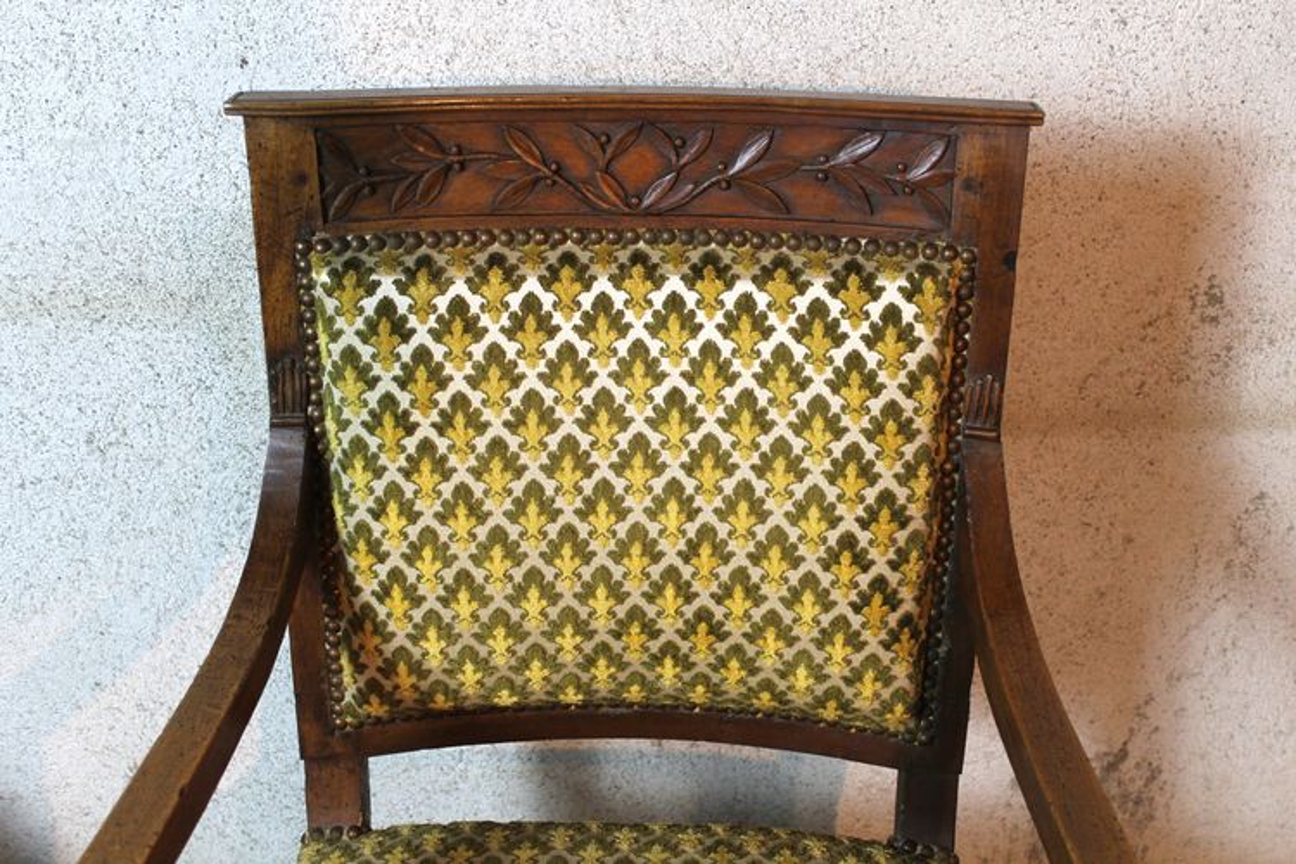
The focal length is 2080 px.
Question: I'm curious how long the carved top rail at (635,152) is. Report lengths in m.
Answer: 0.53

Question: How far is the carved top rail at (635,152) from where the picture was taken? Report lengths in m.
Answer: 1.37

